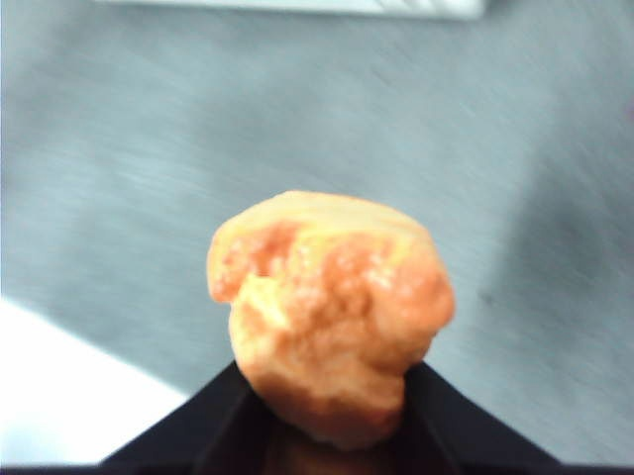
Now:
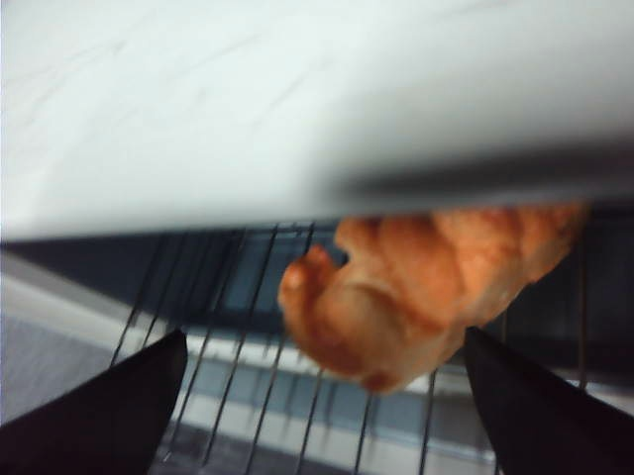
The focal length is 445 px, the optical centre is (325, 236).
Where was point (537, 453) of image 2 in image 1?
on the gripper
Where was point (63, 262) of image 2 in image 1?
out of view
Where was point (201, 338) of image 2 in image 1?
out of view
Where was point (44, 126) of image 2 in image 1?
out of view
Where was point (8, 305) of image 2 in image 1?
out of view
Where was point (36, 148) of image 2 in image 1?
out of view
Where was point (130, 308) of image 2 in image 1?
out of view
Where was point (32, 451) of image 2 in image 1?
on the gripper
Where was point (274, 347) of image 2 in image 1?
out of view
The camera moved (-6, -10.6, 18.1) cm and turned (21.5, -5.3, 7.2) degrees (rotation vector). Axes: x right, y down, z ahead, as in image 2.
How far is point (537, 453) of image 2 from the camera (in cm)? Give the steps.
Same point in image 1: it moves with the camera, so can't triangulate
Estimated depth ≈ 8.8 cm
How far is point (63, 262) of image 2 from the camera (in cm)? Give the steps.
Same point in image 1: out of view, so can't triangulate
Estimated depth ≈ 23.4 cm
